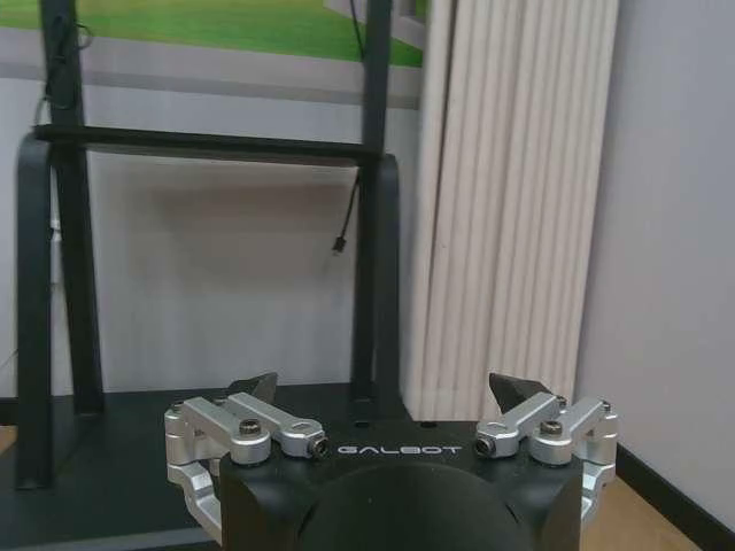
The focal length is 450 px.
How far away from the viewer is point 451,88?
2.719 ft

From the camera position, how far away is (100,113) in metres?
0.862

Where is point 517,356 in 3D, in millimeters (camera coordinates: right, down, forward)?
(329, 163, 957)

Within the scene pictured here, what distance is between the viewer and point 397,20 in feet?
3.026

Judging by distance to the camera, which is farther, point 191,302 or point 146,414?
point 191,302

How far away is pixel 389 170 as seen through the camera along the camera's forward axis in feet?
2.454

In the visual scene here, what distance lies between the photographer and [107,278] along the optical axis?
92.8 centimetres

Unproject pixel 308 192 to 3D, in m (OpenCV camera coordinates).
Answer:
(-0.116, -0.187, 0.962)

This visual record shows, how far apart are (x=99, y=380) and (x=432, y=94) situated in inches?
32.53

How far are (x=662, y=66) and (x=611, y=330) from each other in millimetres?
504

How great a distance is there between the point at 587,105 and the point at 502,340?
0.499m

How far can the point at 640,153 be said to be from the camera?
846mm

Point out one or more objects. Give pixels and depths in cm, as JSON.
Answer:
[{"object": "curtains", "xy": [517, 195], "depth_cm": 88.8}]

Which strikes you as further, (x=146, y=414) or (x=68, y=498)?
(x=146, y=414)

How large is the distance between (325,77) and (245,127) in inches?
7.67

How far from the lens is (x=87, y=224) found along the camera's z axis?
0.791 m

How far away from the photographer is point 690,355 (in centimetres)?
74.9
